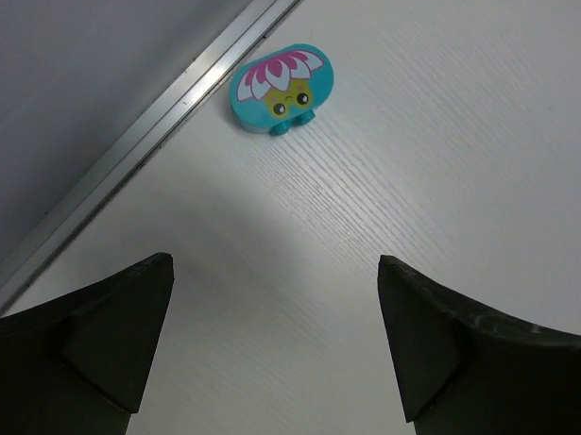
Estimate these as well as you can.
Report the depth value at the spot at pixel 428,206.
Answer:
10.5 inches.
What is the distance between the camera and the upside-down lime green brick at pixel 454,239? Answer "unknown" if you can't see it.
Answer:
unknown
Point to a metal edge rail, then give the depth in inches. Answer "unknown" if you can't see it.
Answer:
133,147, 9.6 inches
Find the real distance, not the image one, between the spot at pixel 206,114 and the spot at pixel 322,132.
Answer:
3.1 inches.
